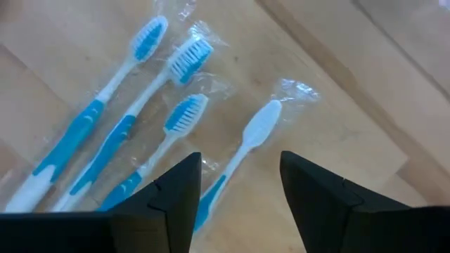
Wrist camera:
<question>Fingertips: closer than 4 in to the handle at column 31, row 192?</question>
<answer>No</answer>
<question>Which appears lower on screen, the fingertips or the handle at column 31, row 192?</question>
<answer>The handle at column 31, row 192</answer>
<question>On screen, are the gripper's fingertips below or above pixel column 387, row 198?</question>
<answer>Above</answer>
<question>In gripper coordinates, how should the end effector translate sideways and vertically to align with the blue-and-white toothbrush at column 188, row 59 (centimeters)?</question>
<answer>Left: 3.3 cm / up: 4.4 cm</answer>
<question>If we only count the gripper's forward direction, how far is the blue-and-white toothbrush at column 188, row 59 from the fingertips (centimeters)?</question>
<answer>Roughly 5.0 cm</answer>
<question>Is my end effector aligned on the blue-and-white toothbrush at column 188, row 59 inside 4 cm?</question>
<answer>No</answer>
